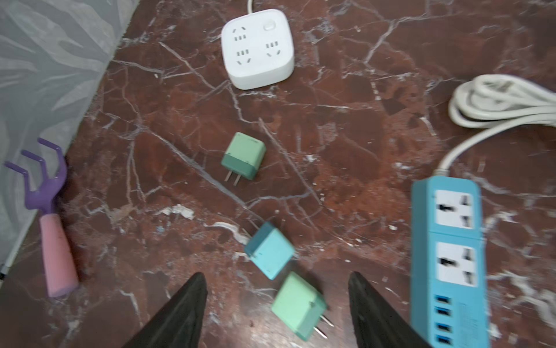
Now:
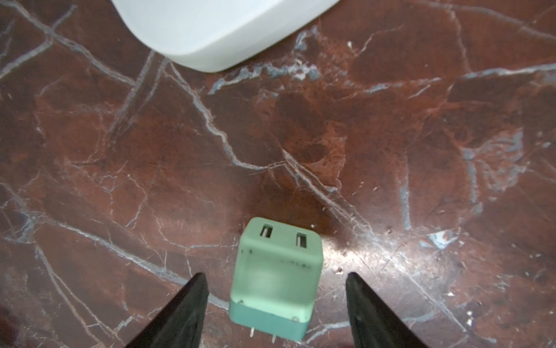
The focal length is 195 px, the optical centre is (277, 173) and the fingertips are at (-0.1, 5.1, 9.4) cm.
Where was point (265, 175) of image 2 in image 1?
[250, 124]
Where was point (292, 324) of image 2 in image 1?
[245, 164]
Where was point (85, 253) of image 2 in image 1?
[156, 148]
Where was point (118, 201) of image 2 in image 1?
[186, 127]
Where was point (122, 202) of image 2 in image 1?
[188, 127]
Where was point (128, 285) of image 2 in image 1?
[169, 167]
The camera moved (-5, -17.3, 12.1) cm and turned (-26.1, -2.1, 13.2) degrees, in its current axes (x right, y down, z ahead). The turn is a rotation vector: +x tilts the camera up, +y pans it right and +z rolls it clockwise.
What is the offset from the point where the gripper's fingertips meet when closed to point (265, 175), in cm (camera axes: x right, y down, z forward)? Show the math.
Same point in image 1: (250, 124)
Lens distortion: small
With the camera's turn undone = (250, 124) rotated by (26.1, 2.1, -13.2) degrees = (226, 20)
Parallax in y = 20 - 175 = -155 px
Pixels from centre = 20 - 173 = -153 px
Depth = (focal length · move down - pixels from centre · move ahead) / parallax = (195 · (-17.3) - (-153) · 12.1) / (-155) = (-3373.5 - (-1851.3)) / (-155) = -1522.2 / (-155) = 9.8 cm
Right of the camera = (x - centre x) · depth / focal length = (265 - 277) · 9.8 / 195 = -0.6 cm
Down from the camera = (y - centre y) · depth / focal length = (175 - 173) · 9.8 / 195 = 0.1 cm
From the fingertips = (right, down, depth) - fingertips = (-0.6, 0.1, 9.8) - (-0.1, 5.1, 9.4) = (-0.5, -5.0, 0.4) cm
Would the fingertips close on that exact spot? no
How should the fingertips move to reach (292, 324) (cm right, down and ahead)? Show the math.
Same point in image 1: (245, 164)
Lens distortion: small
With the camera's turn undone = (245, 164) rotated by (26.1, 2.1, -13.2) degrees = (236, 76)
Parallax in y = 76 - 324 = -248 px
Pixels from centre = 76 - 173 = -97 px
Depth = (focal length · move down - pixels from centre · move ahead) / parallax = (195 · (-17.3) - (-97) · 12.1) / (-248) = (-3373.5 - (-1173.7)) / (-248) = -2199.8 / (-248) = 8.9 cm
Right of the camera ≈ 0.7 cm
Down from the camera ≈ 6.4 cm
From the fingertips = (right, down, depth) - fingertips = (0.7, 6.4, 8.9) - (-0.1, 5.1, 9.4) = (0.8, 1.3, -0.5) cm
Would the fingertips close on that exact spot? yes
